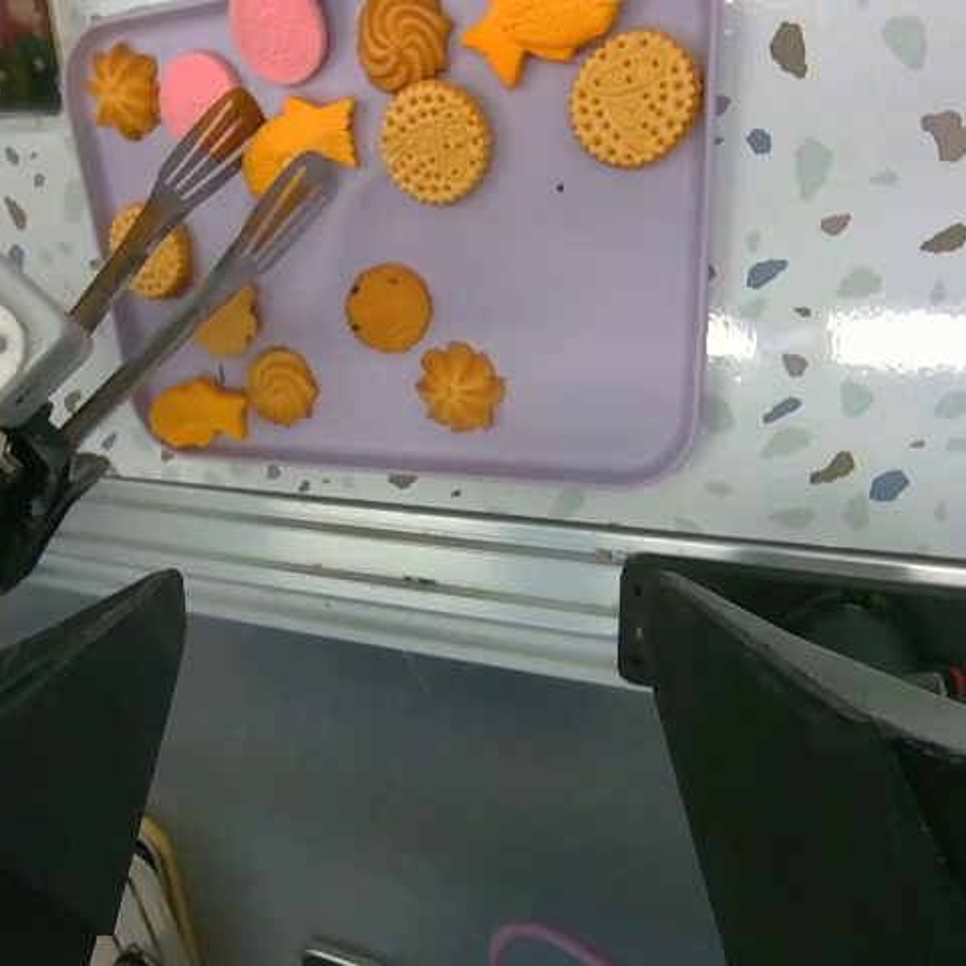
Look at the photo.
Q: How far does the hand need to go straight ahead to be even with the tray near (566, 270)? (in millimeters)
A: 210
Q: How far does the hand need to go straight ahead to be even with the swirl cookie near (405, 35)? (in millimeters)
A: 263
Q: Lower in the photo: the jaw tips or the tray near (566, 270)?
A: the jaw tips
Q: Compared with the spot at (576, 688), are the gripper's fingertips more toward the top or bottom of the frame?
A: top
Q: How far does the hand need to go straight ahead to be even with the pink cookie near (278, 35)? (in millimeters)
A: 284
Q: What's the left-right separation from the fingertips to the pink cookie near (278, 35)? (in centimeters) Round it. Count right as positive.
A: -6
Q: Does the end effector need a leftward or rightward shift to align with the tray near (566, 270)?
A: right
